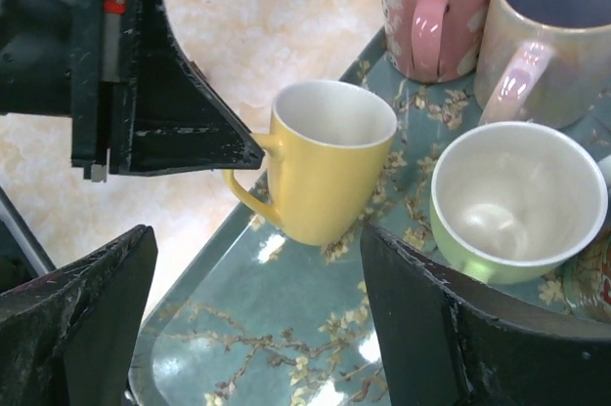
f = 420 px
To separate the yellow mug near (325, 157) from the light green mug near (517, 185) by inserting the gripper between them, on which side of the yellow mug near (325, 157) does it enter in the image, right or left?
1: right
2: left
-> 1
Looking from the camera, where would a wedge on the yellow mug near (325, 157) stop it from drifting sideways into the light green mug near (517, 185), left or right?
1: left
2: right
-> 2
